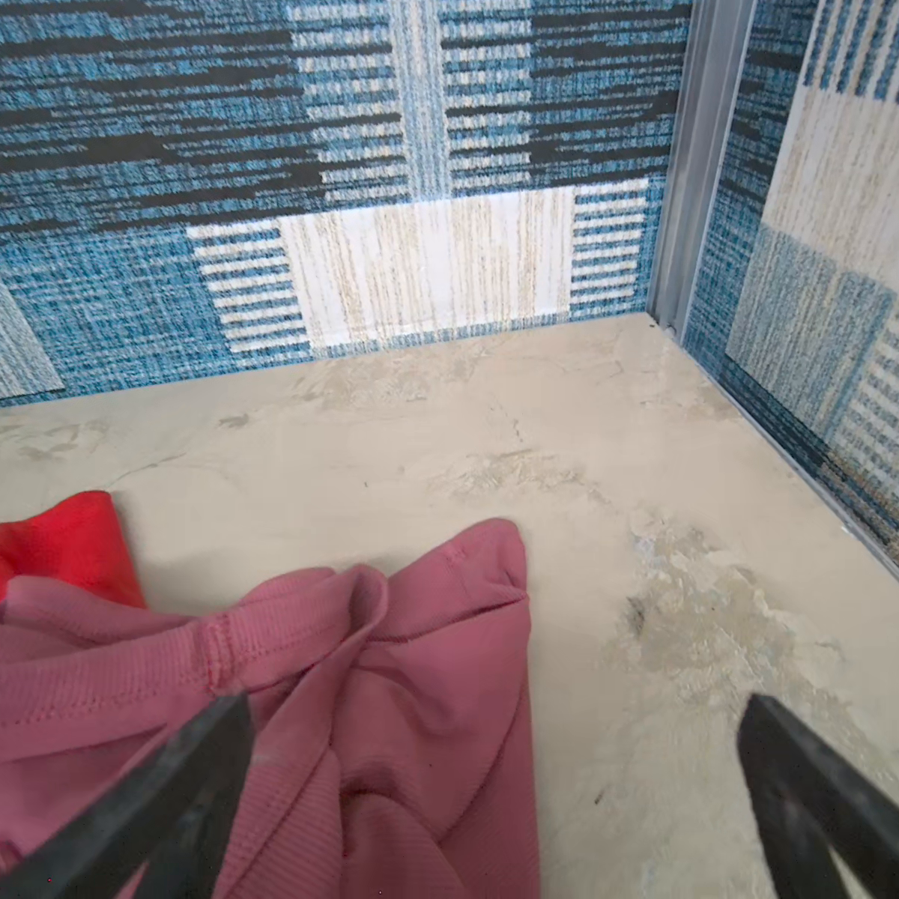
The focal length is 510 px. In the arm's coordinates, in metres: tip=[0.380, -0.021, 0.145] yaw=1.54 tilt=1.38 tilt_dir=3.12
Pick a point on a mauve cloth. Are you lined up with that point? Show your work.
Mauve cloth: pixel (10, 709)
Where the gripper would land if lowered straight down: below the picture
Gap right in the picture ≈ -0.129 m
Gap up in the picture ≈ 0.022 m
Picture right, in the arm's axes = (cos(yaw), sin(yaw)) = (cos(1.54), sin(1.54)) = (0.031, 1.000)
Picture up, in the arm's axes = (-sin(yaw), cos(yaw)) = (-1.000, 0.031)
Move = gap right * picture right + gap up * picture up = -0.129 * (0.031, 1.000) + 0.022 * (-1.000, 0.031) = (-0.026, -0.128) m
Goal = tip + move = (0.380, -0.021) + (-0.026, -0.128) = (0.354, -0.149) m
Length of the move = sqrt((-0.026)^2 + (-0.128)^2) = 0.131 m
Lined up (within 0.02 m)? 0.131 >= 0.02, so no
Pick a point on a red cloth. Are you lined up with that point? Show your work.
Red cloth: pixel (65, 545)
Where the gripper would land if lowered straight down: below the picture
Gap right in the picture ≈ -0.242 m
Gap up in the picture ≈ 0.148 m
Picture right, in the arm's axes = (cos(yaw), sin(yaw)) = (cos(1.54), sin(1.54)) = (0.031, 1.000)
Picture up, in the arm's axes = (-sin(yaw), cos(yaw)) = (-1.000, 0.031)
Move = gap right * picture right + gap up * picture up = -0.242 * (0.031, 1.000) + 0.148 * (-1.000, 0.031) = (-0.156, -0.237) m
Goal = tip + move = (0.380, -0.021) + (-0.156, -0.237) = (0.224, -0.258) m
Length of the move = sqrt((-0.156)^2 + (-0.237)^2) = 0.284 m
Lined up (within 0.02 m)? 0.284 >= 0.02, so no
